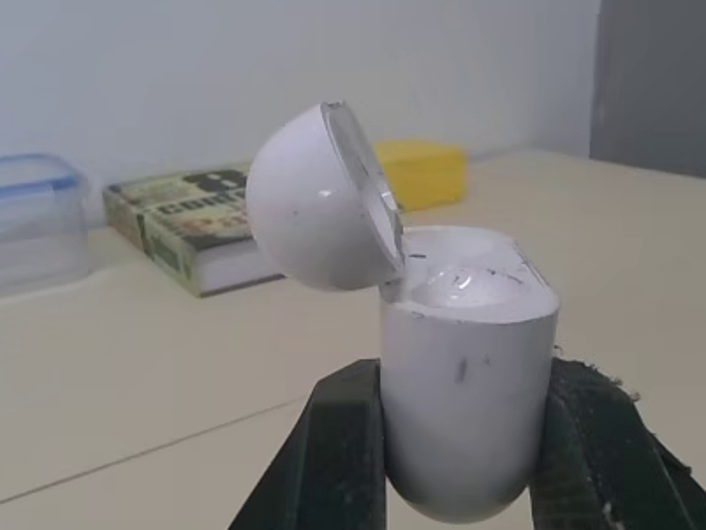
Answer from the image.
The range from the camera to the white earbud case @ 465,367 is 0.072 meters.
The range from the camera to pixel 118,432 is 0.306 meters.
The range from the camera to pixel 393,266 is 0.076 meters.
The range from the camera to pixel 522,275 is 0.079 meters.
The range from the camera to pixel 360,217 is 0.072 meters.
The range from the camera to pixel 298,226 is 0.074 meters.
